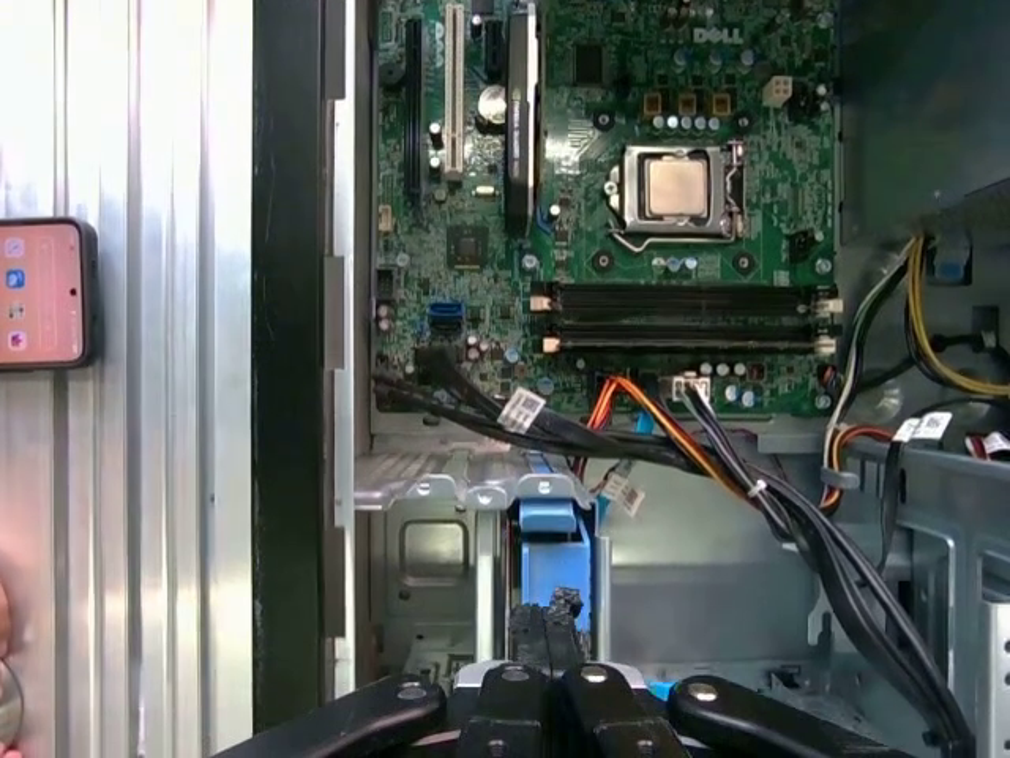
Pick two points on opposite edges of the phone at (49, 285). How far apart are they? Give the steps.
Real size ≈ 7.9 cm
Endpoints: (49, 218), (49, 368)
Apparent size = 368 - 218 = 150 px
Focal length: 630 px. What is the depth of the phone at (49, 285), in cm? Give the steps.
Depth = focal length * real size / apparent size = 630 * 7.9 / 150 = 33.2 cm
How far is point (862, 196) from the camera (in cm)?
32.5
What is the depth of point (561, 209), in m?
0.33
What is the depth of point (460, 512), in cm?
34.4
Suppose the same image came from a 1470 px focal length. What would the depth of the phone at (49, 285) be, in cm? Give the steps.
Depth = focal length * real size / apparent size = 1470 * 7.9 / 150 = 77.4 cm
